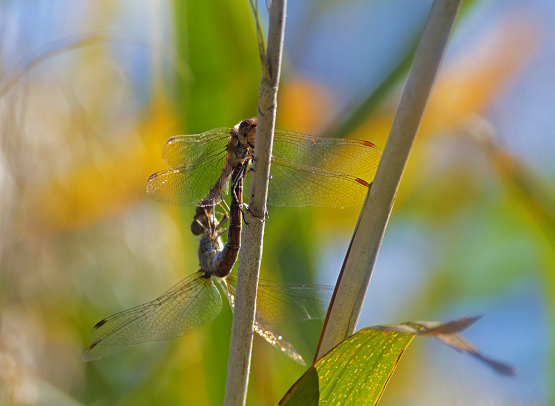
the upper dragonfly at pixel (289, 167) distance from viewpoint - 10.6 cm
the dragonfly at pixel (208, 299) estimated length - 5.9 cm
the dragonfly at pixel (208, 299) depth - 12.2 cm
